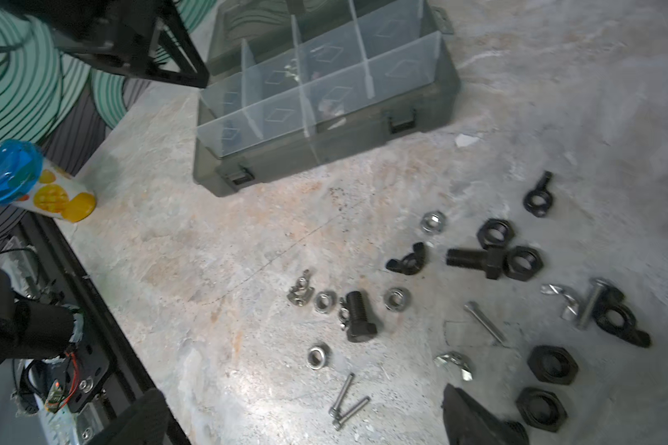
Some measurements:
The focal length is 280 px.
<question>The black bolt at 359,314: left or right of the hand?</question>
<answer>Right, I think.</answer>
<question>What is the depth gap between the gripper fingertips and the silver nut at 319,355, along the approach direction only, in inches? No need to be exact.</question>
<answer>Roughly 5 inches.</answer>
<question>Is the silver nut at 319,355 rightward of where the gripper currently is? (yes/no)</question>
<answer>yes</answer>
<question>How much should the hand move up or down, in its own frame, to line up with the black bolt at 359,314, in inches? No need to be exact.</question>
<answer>The TCP, moving up or down in the tool frame to center on the black bolt at 359,314, needs to go 3 inches down.</answer>
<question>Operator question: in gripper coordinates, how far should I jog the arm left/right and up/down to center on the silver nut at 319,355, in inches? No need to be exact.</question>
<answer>Move the gripper 1 inch to the right and 5 inches down.</answer>
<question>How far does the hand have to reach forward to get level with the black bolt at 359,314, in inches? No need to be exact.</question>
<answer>Close to 5 inches.</answer>
